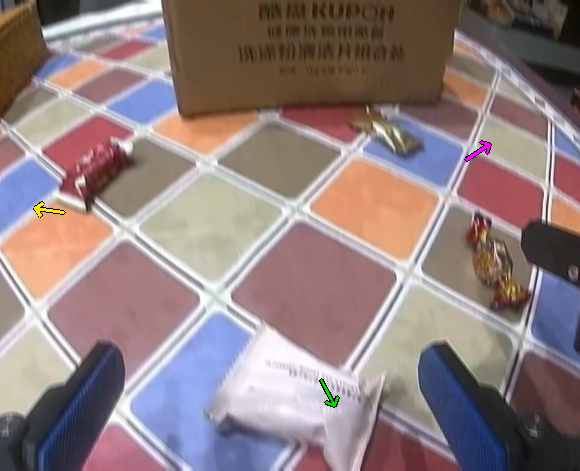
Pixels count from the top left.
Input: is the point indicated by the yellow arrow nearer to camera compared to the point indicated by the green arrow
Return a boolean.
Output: false
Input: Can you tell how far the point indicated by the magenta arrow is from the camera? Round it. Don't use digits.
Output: twenty-nine centimetres
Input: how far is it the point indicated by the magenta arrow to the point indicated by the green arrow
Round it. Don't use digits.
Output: twenty-seven centimetres
